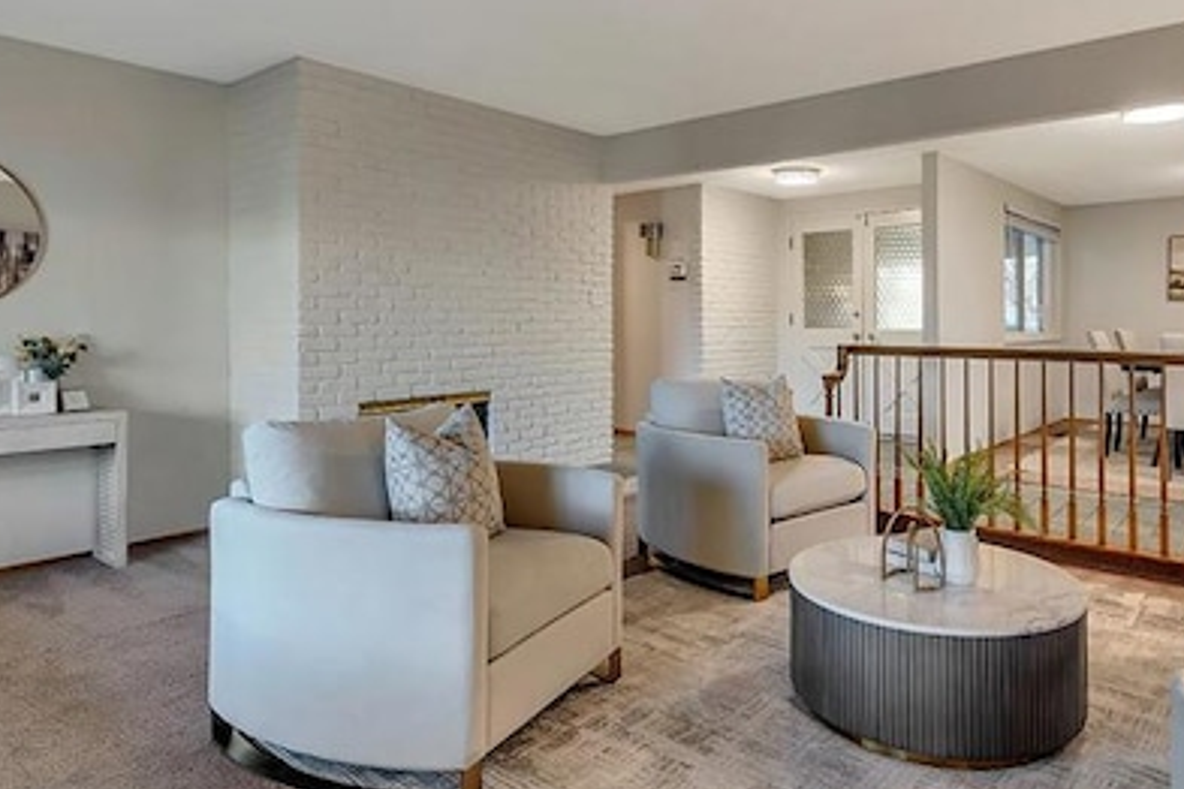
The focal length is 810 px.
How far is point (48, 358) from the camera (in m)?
3.596
